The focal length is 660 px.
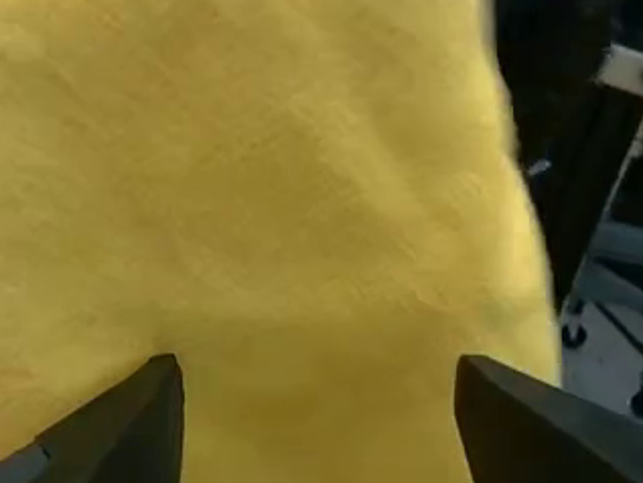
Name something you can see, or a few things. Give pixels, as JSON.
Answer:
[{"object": "towel", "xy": [193, 216]}]

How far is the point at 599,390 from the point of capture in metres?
2.881

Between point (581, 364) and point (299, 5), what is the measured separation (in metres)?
3.275

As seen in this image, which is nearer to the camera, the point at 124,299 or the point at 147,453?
the point at 147,453

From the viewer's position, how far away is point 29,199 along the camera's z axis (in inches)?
4.02

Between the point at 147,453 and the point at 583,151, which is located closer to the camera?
the point at 147,453

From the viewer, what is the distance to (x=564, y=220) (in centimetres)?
46.1

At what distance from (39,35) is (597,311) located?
3.971 m

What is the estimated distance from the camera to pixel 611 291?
123.56 inches

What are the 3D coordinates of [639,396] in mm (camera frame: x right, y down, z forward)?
(1352, 667, 2900)

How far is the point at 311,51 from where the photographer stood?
10.9cm

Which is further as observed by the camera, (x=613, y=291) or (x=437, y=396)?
(x=613, y=291)

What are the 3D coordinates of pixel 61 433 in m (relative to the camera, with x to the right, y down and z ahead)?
(-0.031, 0.022, 0.073)

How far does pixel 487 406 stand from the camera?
0.313 ft

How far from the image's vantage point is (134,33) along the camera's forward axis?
4.01 inches

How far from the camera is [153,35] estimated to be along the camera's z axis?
0.103m

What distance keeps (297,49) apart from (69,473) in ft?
0.242
